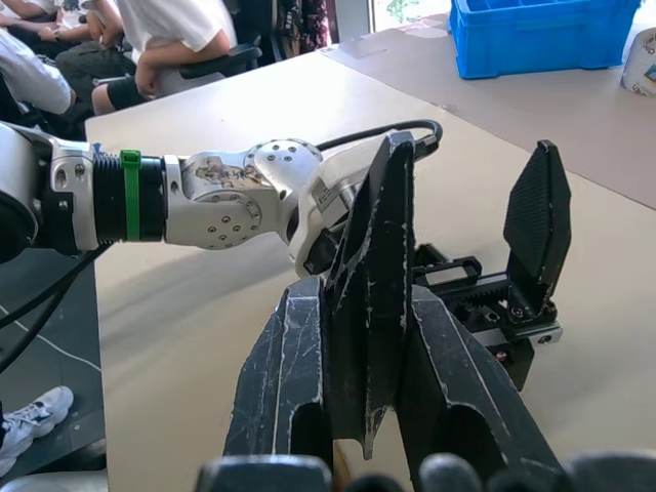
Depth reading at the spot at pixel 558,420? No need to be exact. about 7 inches
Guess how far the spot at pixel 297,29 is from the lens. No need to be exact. about 55 inches
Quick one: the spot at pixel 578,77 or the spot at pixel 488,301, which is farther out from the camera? the spot at pixel 578,77
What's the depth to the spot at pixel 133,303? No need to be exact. about 12 inches
